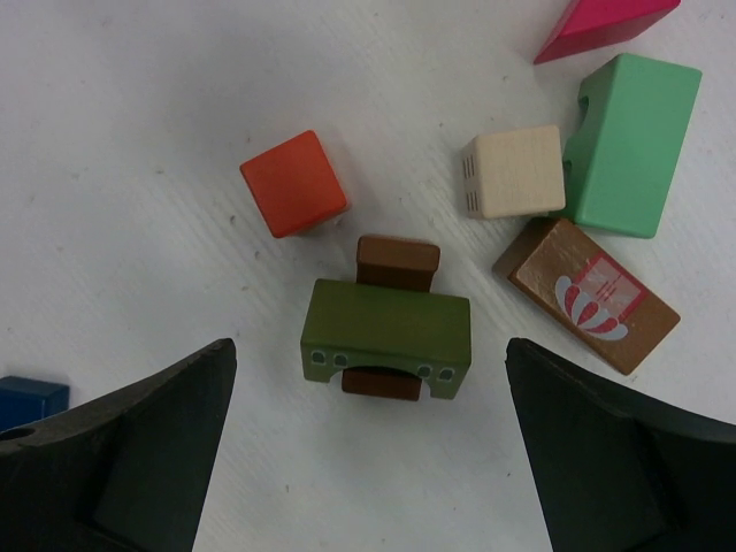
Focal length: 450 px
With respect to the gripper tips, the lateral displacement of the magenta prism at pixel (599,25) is 7.5 centimeters to the right.
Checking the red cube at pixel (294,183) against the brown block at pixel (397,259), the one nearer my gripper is the brown block.
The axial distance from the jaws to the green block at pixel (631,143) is 5.2 centimeters.
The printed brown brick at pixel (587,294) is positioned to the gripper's right.
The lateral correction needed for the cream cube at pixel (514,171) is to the right.
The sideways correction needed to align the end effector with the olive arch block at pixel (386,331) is 0.5 centimeters to the right.
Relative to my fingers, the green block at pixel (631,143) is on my right.
